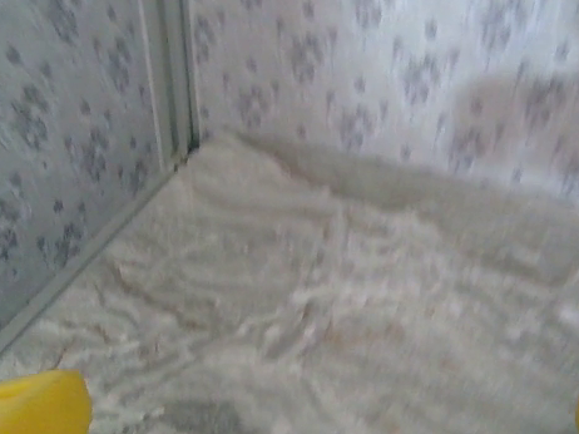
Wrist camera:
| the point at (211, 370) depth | 0.319 m. |
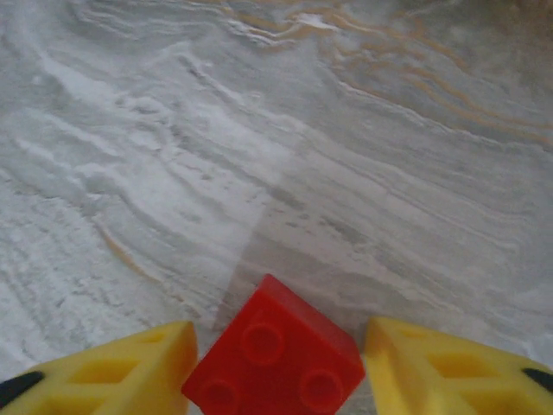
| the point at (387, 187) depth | 0.093 m. |
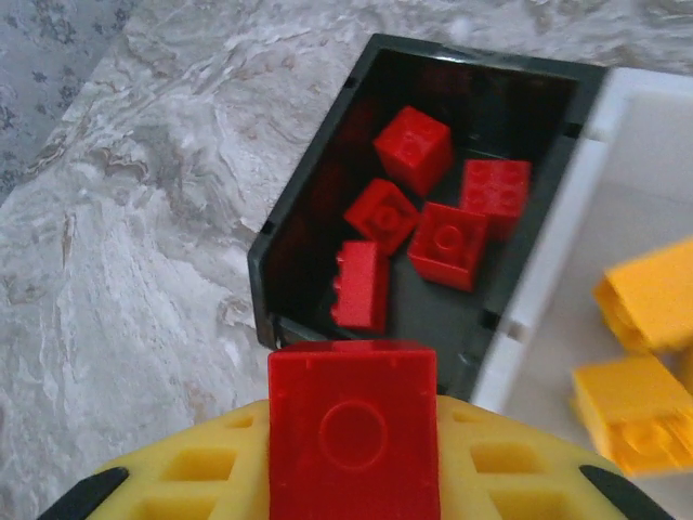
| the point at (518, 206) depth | 0.211 m. |
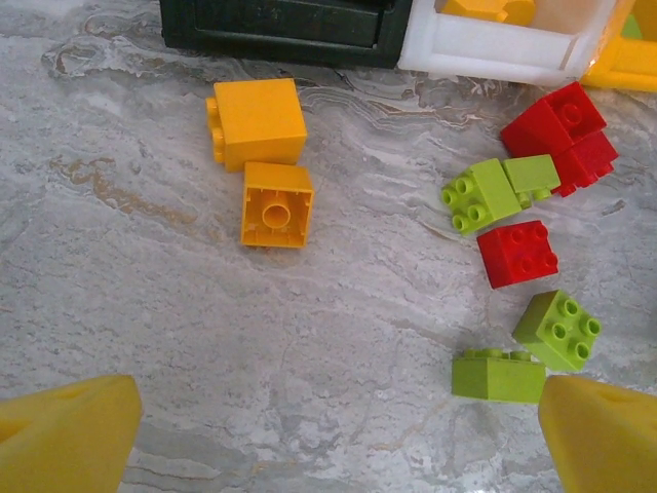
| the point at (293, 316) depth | 0.198 m. |
